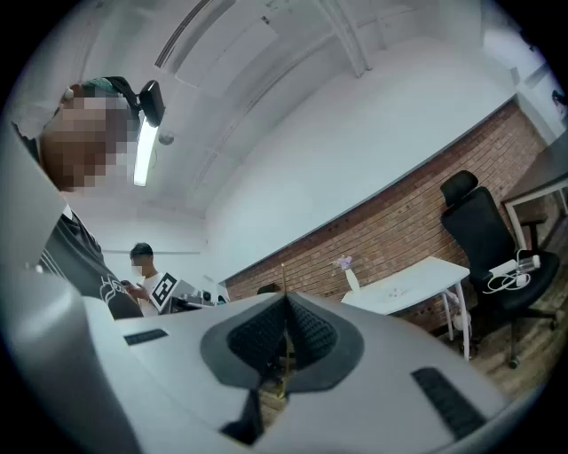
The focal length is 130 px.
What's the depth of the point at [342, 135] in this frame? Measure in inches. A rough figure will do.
47 inches

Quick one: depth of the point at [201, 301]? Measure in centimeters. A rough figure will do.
21 centimeters

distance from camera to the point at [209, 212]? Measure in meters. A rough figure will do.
2.94 meters

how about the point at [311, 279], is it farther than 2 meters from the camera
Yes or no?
no

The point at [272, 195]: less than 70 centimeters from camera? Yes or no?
no

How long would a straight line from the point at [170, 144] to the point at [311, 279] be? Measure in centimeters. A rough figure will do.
284 centimeters

